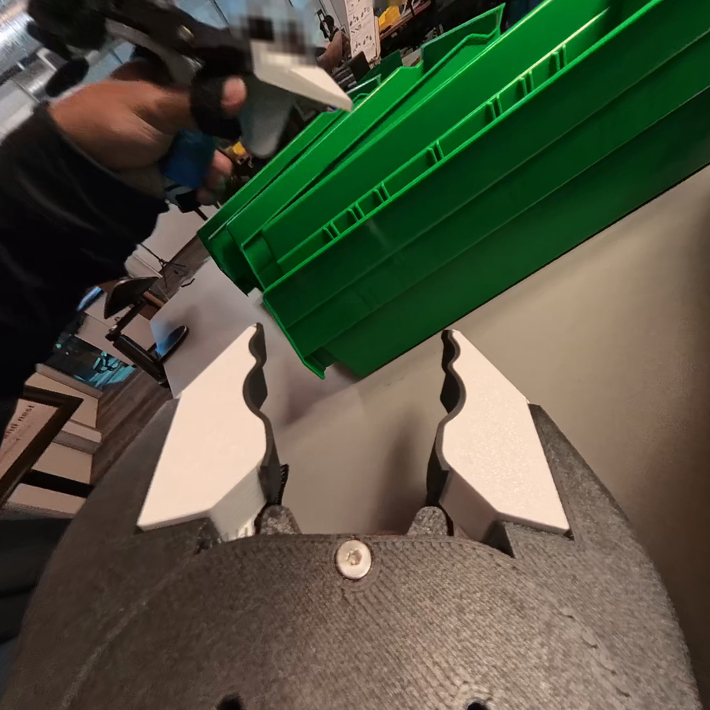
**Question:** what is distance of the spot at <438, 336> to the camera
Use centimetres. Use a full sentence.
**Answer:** From the viewpoint of this photo, the spot at <438, 336> is 20.9 centimetres away.

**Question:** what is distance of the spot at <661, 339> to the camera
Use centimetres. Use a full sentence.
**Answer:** From the viewpoint of this photo, the spot at <661, 339> is 13.8 centimetres away.

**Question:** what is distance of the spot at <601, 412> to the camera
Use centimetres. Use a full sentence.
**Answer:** From the viewpoint of this photo, the spot at <601, 412> is 13.3 centimetres away.

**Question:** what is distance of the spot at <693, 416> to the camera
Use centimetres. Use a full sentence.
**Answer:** From the viewpoint of this photo, the spot at <693, 416> is 11.7 centimetres away.

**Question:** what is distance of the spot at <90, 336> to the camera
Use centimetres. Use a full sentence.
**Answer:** From the viewpoint of this photo, the spot at <90, 336> is 313.2 centimetres away.

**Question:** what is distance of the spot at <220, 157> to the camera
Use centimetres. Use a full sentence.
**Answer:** From the viewpoint of this photo, the spot at <220, 157> is 24.6 centimetres away.

